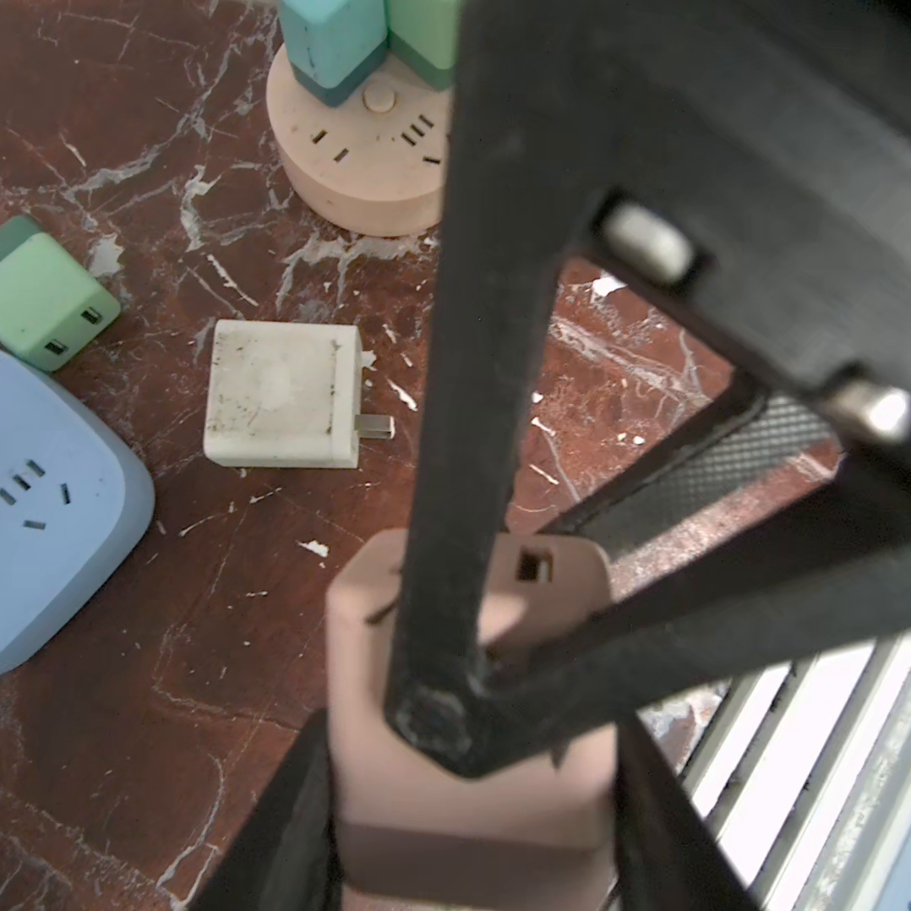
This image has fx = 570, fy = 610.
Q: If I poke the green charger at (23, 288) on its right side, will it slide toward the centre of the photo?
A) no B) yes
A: A
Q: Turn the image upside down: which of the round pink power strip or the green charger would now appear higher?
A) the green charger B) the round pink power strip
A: A
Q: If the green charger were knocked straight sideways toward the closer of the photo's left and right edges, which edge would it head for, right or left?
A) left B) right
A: A
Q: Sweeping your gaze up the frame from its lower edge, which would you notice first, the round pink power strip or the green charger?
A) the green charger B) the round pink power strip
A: A
